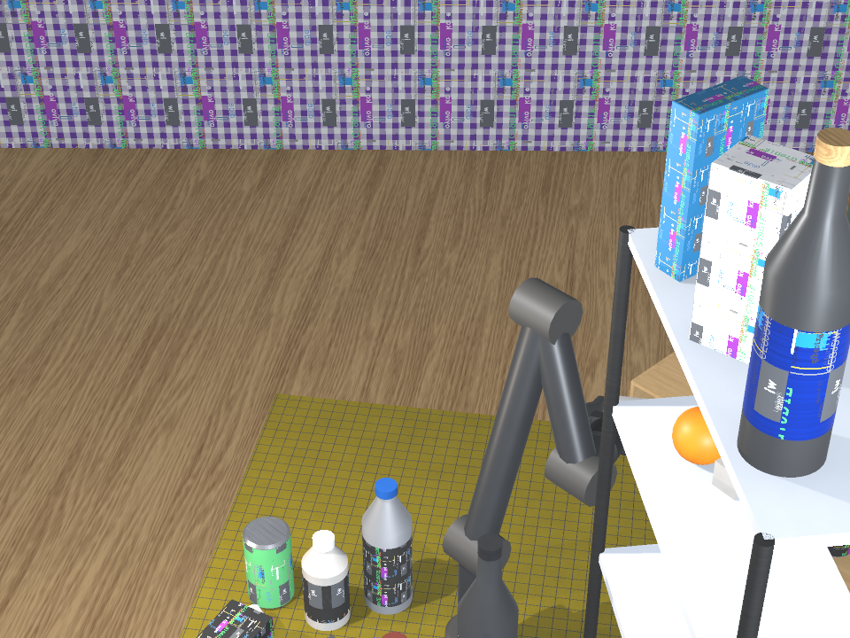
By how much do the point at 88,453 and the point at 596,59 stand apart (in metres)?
2.116

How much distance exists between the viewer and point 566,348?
1.780 m

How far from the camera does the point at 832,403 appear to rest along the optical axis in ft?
3.965

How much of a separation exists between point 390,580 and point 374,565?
0.034m

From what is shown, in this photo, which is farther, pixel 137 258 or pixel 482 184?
pixel 482 184

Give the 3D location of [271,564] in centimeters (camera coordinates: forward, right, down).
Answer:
(202.8, -21.1, 33.6)

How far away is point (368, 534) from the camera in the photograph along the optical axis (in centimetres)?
199.9

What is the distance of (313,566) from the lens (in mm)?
1992

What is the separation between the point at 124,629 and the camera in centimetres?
320.8

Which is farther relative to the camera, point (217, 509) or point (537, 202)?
point (537, 202)

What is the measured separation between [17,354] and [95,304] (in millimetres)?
292

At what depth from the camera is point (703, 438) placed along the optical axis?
1.569 m

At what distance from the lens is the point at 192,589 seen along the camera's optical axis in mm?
3306

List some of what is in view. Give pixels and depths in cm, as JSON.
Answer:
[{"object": "box", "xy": [691, 159], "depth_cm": 140.3}]

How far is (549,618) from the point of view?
2.068m

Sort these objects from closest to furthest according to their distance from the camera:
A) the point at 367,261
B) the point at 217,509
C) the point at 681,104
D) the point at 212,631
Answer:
the point at 681,104, the point at 212,631, the point at 217,509, the point at 367,261

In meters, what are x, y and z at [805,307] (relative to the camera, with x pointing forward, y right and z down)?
(1.143, 0.294, -0.009)

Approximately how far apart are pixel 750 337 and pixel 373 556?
0.820 metres
